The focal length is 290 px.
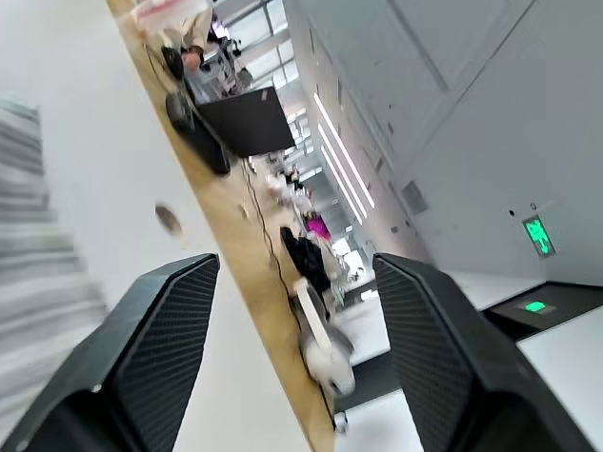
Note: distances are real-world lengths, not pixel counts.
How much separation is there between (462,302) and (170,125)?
0.625 m

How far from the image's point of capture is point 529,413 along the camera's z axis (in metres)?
0.048

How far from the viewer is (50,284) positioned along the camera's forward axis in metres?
0.182

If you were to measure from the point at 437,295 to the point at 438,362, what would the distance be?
0.049ft

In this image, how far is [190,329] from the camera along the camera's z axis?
3.21 inches

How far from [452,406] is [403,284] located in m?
0.030

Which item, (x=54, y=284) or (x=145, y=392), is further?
(x=54, y=284)

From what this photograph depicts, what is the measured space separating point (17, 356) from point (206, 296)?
13.4cm

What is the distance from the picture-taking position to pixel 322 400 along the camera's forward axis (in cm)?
60.7

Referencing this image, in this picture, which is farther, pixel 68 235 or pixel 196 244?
pixel 196 244

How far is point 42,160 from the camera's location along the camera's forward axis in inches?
9.02

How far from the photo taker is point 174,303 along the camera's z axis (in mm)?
71

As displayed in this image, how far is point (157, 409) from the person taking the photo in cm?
6.4

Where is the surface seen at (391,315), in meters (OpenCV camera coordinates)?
(0.028, 0.028, 0.089)

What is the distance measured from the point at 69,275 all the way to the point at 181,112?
46.6 cm

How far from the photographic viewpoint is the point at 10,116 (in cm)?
22.1

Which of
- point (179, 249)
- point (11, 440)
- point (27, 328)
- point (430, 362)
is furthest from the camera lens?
point (179, 249)

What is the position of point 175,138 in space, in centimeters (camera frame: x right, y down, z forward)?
(-24.2, -16.8, 56.9)

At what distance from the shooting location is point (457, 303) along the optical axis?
67 mm

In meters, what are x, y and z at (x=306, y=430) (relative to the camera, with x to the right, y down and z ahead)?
(0.008, 0.336, 0.456)

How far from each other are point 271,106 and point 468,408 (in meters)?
0.947

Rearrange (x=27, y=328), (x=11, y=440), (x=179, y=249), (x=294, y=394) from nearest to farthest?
1. (x=11, y=440)
2. (x=27, y=328)
3. (x=179, y=249)
4. (x=294, y=394)
